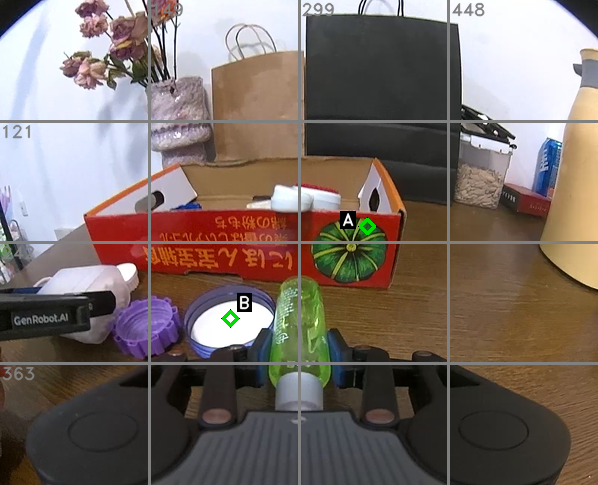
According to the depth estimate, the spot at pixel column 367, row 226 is 197 mm from the camera.
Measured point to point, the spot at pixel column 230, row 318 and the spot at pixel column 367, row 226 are 122 mm apart.
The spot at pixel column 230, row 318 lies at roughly 200 mm from the camera.
